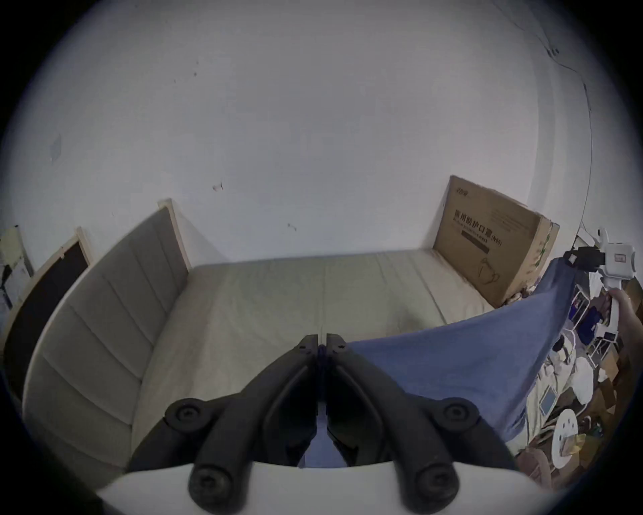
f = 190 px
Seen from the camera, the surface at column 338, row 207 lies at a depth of 89.7 centimeters.
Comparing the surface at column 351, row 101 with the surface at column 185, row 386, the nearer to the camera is the surface at column 185, row 386.
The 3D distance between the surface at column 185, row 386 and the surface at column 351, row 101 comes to 119.7 centimeters.
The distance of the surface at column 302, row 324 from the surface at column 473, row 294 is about 84.1 centimeters.
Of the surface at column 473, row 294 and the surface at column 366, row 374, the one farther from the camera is the surface at column 473, row 294.
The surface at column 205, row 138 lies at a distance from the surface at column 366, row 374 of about 91.9 centimeters.
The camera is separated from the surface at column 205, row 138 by 60.1 centimeters.
